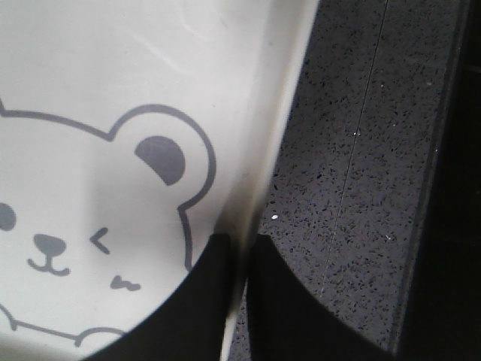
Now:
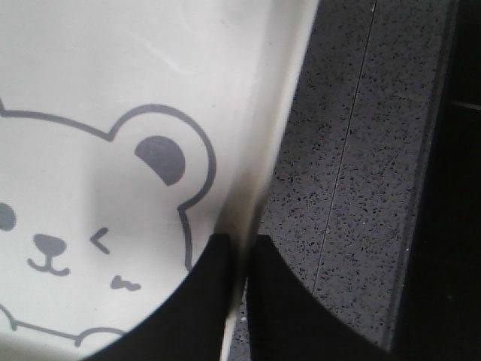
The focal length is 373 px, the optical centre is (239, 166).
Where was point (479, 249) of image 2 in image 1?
out of view
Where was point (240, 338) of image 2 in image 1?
hidden
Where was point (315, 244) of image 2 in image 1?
[345, 147]
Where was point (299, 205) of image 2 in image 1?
[330, 110]
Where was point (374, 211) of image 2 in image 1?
[404, 115]
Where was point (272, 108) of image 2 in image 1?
moved
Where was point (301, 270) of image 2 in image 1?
[331, 172]
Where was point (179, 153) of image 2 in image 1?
moved
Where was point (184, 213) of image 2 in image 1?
moved
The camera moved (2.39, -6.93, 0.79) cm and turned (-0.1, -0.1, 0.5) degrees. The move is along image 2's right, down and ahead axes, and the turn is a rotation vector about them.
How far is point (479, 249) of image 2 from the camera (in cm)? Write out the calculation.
In image 1: out of view, so can't triangulate
Depth by eye ≈ 26.8 cm
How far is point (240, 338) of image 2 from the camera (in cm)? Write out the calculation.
In image 1: hidden, so can't triangulate
Depth by eye ≈ 27.2 cm
